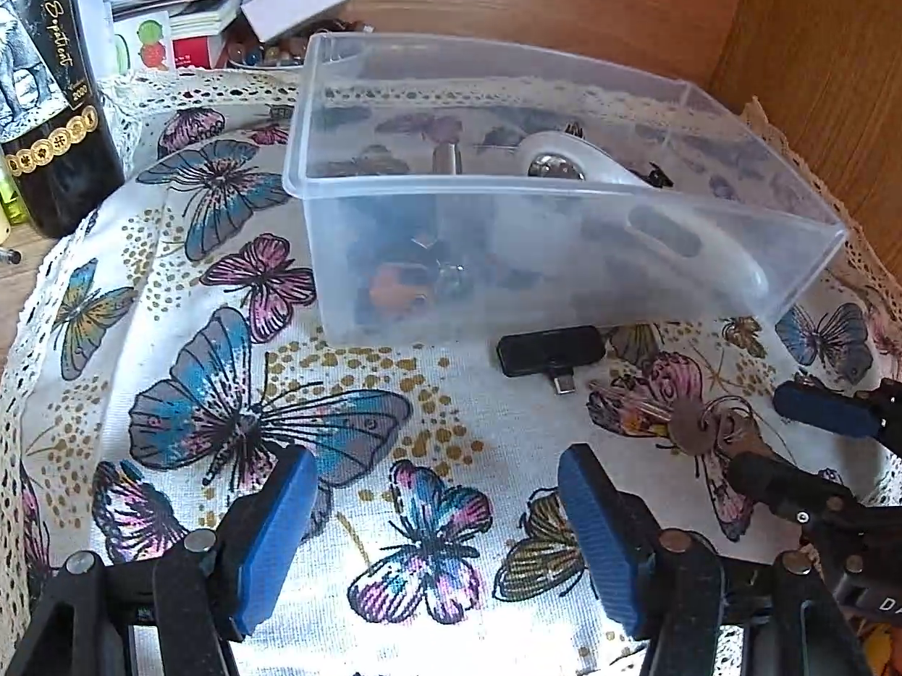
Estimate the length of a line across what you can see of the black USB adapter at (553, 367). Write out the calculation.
Real span ≈ 2.5 cm
Edges: (549, 330), (557, 393)
Span in pixels = sqrt((557 - 549)^2 + (393 - 330)^2) = 64 px
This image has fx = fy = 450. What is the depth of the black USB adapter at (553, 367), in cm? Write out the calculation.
Distance from the camera = focal length * real span / span in pixels = 450 * 2.5 / 64 = 17.6 cm
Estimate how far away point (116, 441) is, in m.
0.115
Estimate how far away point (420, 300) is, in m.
0.147
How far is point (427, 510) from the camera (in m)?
0.127
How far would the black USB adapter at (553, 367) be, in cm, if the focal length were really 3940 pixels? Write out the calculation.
Distance from the camera = focal length * real span / span in pixels = 3940 * 2.5 / 64 = 153.9 cm
